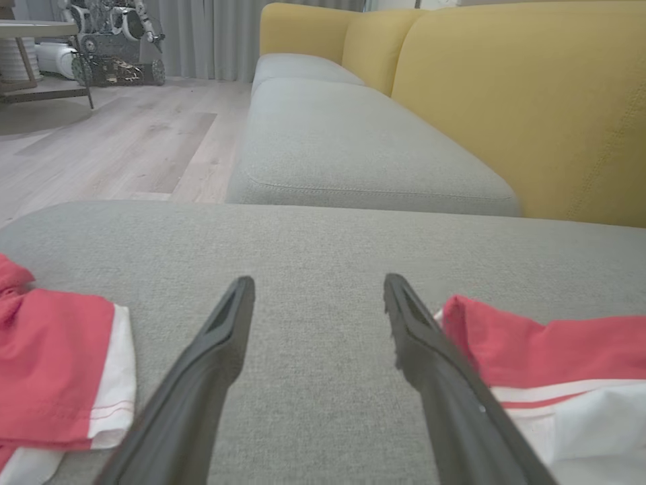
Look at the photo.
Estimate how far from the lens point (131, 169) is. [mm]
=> Roughly 1331 mm.
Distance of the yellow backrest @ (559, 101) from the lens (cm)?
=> 61.8 cm, roughly.
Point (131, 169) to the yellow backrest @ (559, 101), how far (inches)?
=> Around 56.0 in, point to point.
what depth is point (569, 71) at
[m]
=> Roughly 0.600 m from the viewpoint.
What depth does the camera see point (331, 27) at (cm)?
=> 246.7 cm.
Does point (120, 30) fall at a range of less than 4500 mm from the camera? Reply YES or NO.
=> YES.
